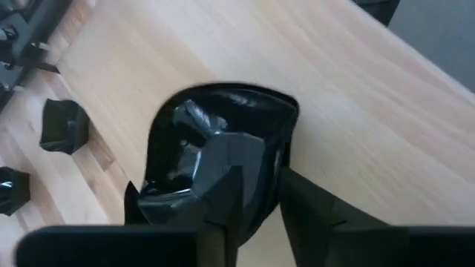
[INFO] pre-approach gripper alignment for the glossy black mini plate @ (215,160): Left 22 millimeters; up 2 millimeters
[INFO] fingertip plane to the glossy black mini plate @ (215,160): 10 millimeters
